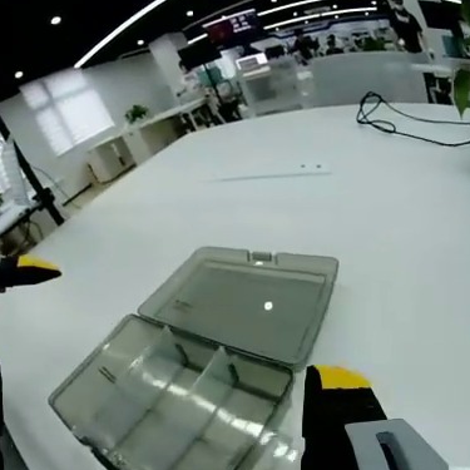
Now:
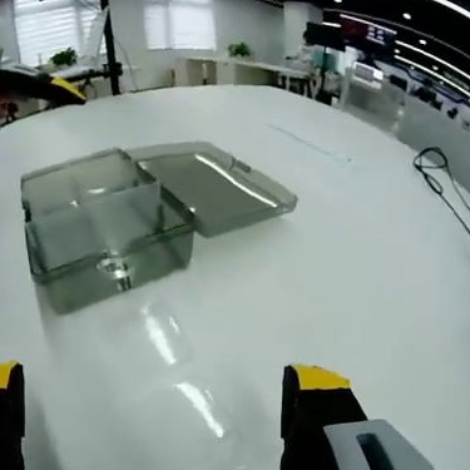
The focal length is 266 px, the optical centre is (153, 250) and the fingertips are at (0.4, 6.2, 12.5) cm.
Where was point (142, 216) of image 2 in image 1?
[220, 381]
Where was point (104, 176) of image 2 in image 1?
[133, 349]
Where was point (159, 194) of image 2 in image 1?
[226, 355]
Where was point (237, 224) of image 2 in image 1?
[317, 329]
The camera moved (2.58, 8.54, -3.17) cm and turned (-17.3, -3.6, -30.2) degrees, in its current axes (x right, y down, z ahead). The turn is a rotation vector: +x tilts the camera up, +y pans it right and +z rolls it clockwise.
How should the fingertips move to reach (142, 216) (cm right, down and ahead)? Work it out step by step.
In image 1: (220, 381)
Lens distortion: too large to triangulate
Depth by eye ~ 22.1 cm
Right of the camera = (x - centre x) * depth / focal length = (142 - 153) * 22.1 / 266 = -0.9 cm
Down from the camera = (y - centre y) * depth / focal length = (216 - 250) * 22.1 / 266 = -2.8 cm
From the fingertips = (right, down, depth) - fingertips = (-0.9, -2.8, 22.1) - (0.4, 6.2, 12.5) = (-1.3, -9.0, 9.6) cm
Would closing now pinch that exact spot? no
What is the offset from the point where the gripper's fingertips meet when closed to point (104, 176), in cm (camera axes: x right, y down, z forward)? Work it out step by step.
In image 1: (133, 349)
Lens distortion: too large to triangulate
Depth by eye ~ 29.2 cm
Right of the camera ~ -5.6 cm
Down from the camera ~ -8.5 cm
From the fingertips = (right, down, depth) - fingertips = (-5.6, -8.5, 29.2) - (0.4, 6.2, 12.5) = (-6.0, -14.7, 16.7) cm
Would closing now pinch that exact spot? no
